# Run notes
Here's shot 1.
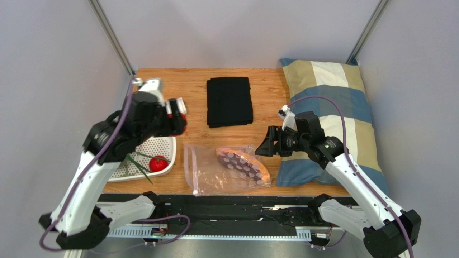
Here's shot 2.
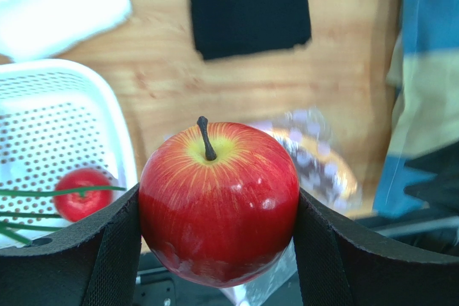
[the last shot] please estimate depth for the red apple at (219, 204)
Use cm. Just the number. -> 10.3
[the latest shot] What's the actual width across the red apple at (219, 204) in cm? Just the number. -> 6.9
